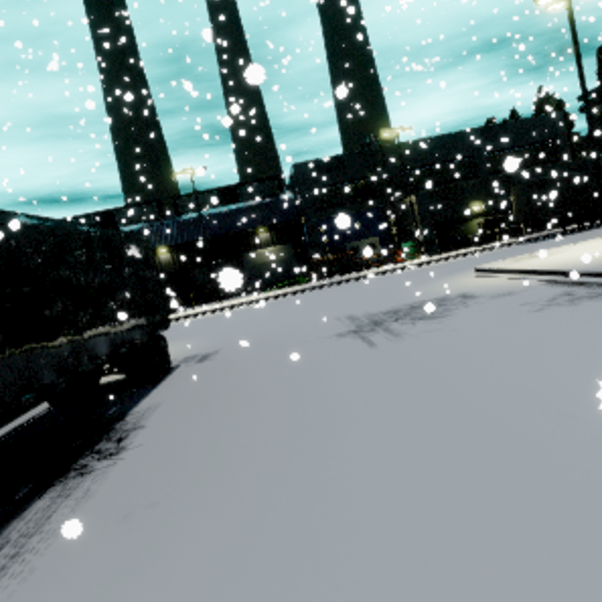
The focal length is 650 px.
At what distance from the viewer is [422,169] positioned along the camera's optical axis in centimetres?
5669

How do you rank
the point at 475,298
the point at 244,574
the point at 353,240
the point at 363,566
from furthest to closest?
the point at 353,240 > the point at 475,298 > the point at 244,574 > the point at 363,566

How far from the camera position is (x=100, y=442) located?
11704 millimetres

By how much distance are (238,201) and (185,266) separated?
863 centimetres

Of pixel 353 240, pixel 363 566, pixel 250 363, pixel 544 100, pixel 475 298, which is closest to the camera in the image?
pixel 363 566

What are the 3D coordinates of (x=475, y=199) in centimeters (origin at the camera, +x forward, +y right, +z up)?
(4890, 1360, 781)

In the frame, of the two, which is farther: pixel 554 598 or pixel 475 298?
pixel 475 298

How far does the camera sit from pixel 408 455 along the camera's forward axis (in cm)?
707

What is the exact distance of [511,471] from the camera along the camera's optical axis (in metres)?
5.90

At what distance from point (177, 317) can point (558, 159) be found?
36.9 metres

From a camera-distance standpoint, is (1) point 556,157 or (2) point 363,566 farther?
(1) point 556,157

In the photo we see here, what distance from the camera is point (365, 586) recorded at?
4551 mm

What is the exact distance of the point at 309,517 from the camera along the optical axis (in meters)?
6.08

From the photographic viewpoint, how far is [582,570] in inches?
158

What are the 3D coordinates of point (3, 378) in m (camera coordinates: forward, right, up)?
(9.12, -3.88, -1.03)

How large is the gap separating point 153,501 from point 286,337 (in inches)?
519

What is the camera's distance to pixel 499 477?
5819 millimetres

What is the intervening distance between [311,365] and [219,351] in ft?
23.9

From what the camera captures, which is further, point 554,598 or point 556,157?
point 556,157

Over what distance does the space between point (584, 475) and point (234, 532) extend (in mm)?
3247

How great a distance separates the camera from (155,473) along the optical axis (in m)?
8.90

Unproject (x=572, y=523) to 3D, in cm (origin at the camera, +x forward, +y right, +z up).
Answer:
(464, 205, -168)

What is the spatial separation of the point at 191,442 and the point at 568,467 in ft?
19.8
